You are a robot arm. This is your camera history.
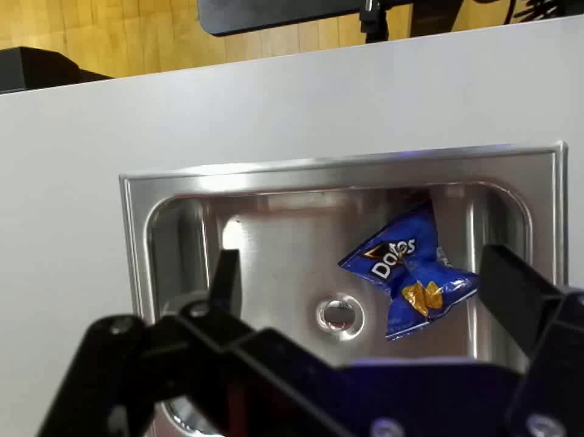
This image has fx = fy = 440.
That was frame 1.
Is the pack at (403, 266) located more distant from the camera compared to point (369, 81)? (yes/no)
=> yes
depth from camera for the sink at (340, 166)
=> Close to 18.6 inches.
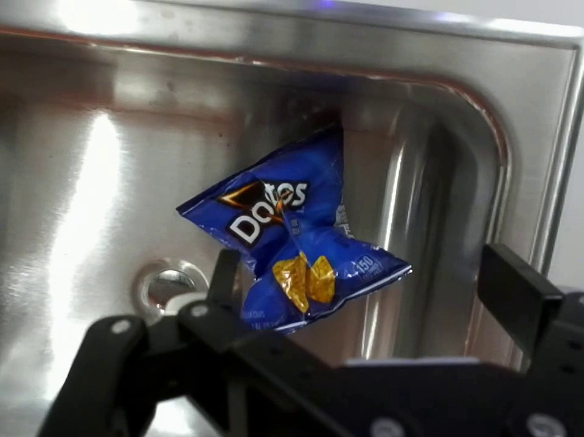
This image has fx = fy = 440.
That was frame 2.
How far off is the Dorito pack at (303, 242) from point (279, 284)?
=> Somewhere around 1.4 inches.
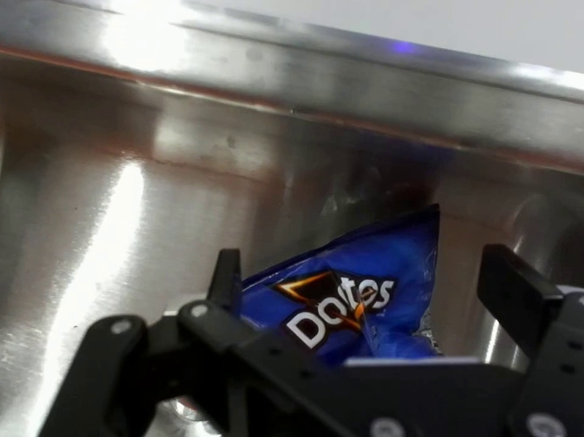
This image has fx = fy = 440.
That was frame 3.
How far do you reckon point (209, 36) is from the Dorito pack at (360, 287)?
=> ~5.5 inches
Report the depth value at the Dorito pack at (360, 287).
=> Around 9.1 inches.
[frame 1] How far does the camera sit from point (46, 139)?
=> 22.1 inches from the camera.
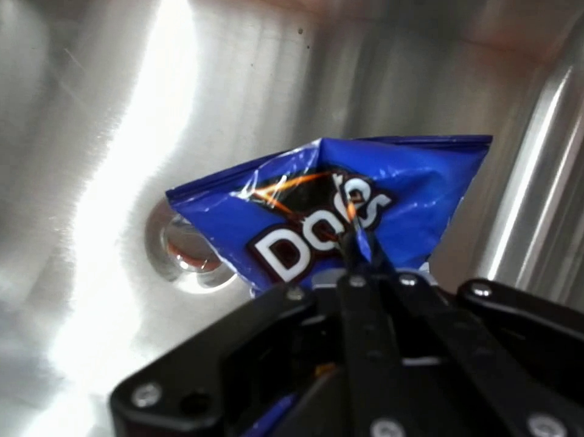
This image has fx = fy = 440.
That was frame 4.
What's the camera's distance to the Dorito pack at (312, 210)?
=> Its depth is about 6.3 inches.
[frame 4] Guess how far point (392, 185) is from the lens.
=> 6.2 inches or so.
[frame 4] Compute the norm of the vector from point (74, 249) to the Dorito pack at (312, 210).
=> About 8.0 inches.
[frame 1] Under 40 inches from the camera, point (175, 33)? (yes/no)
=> no
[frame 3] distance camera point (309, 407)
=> Roughly 3.0 inches.
